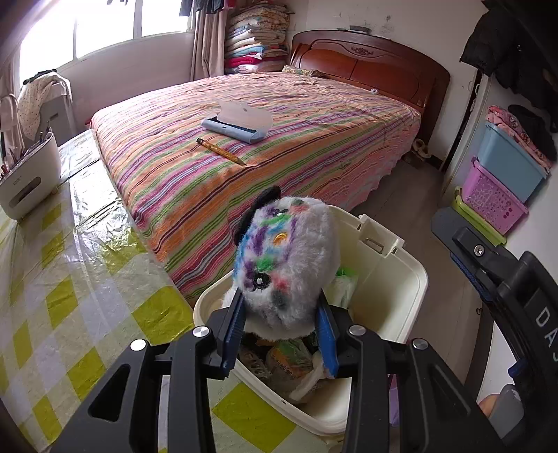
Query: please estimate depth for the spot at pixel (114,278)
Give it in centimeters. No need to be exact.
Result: I'd estimate 18 cm.
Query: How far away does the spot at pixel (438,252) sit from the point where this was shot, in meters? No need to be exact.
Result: Its depth is about 0.88 m.
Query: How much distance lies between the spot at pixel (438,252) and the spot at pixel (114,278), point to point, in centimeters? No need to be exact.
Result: 123 cm or so.
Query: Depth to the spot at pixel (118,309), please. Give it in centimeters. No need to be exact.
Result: I'd say 16 cm.
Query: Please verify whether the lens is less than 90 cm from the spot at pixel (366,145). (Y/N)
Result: Y
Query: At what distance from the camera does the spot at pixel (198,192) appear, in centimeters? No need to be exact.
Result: Depth: 28 cm.
